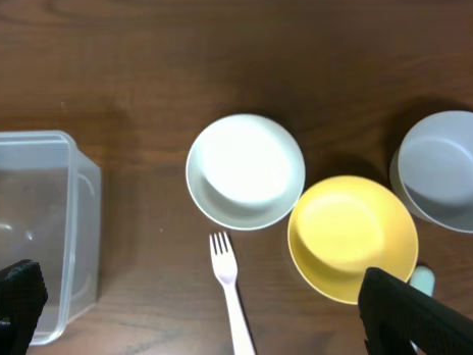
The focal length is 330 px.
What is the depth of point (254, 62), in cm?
40.9
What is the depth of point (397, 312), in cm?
7.6
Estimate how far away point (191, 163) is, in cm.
35.0
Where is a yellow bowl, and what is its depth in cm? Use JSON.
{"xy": [353, 233], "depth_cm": 35.4}
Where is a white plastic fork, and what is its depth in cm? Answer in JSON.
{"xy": [223, 258], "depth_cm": 36.1}
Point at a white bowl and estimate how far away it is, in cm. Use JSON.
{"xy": [246, 174], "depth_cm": 37.8}
